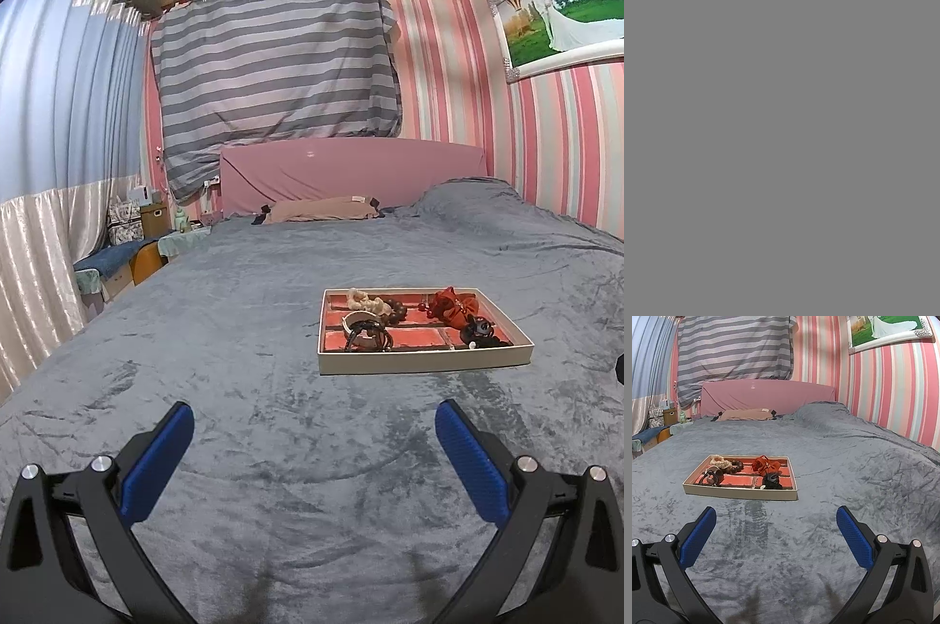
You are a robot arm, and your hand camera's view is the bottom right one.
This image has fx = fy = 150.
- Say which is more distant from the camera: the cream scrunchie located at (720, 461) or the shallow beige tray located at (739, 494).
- The cream scrunchie
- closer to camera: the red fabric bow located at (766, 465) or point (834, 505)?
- Point (834, 505)
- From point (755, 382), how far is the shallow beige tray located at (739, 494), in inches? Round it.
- 76 in
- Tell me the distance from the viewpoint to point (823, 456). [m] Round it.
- 0.69 m
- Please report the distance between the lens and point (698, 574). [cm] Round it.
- 17 cm
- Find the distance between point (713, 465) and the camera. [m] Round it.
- 0.47 m
